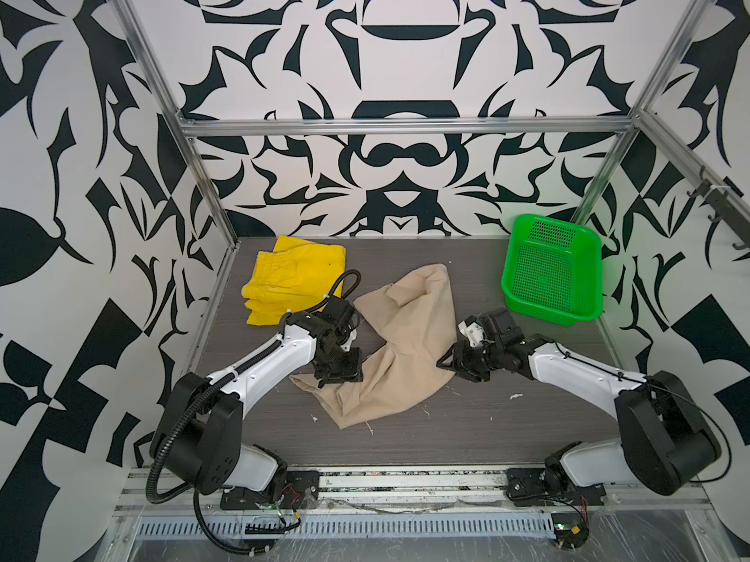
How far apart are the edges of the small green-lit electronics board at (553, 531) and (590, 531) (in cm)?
6.8
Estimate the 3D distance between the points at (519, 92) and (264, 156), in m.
0.72
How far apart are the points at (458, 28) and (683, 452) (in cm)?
87.8
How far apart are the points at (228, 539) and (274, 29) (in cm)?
107.7
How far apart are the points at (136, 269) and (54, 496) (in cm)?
44.8
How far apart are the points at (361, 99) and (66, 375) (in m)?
0.85
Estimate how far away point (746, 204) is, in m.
0.67
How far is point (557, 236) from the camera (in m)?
1.19
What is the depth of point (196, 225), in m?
1.07
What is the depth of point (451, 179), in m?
1.12
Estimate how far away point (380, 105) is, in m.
0.93
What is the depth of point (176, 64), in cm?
85.2
